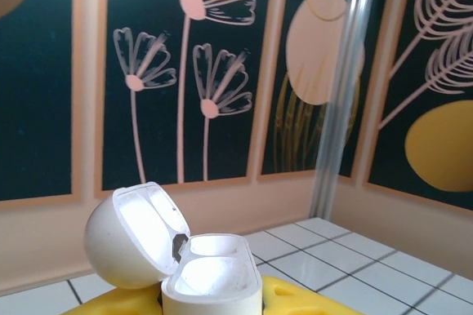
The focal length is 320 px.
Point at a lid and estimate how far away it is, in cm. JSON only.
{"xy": [138, 229], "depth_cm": 7.3}
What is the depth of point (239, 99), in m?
0.617
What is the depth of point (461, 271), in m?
0.626
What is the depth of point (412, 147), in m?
0.688
